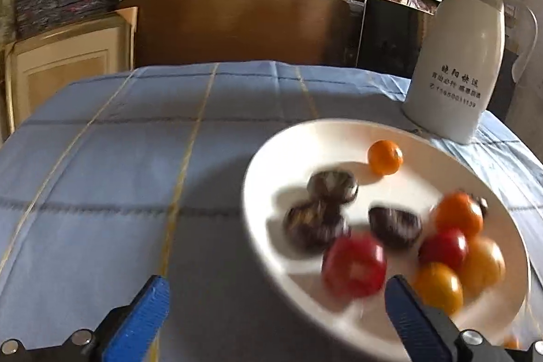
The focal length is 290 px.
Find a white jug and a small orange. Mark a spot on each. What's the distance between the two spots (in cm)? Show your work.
White jug: pixel (462, 68), depth ≈ 31.7 cm
Small orange: pixel (384, 157), depth ≈ 26.8 cm
Offset in the image plane ≈ 22.1 cm
Depth offset = 31.7 − 26.8 = 4.9 cm
Straight-line distance = √(offset in the image plane² + depth offset²) = √(22.1² + 4.9²) = 22.6 cm
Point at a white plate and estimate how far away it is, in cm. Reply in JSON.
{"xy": [281, 170], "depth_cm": 24.1}
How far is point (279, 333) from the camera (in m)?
0.163
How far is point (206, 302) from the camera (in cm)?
17.3
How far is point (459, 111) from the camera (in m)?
0.355
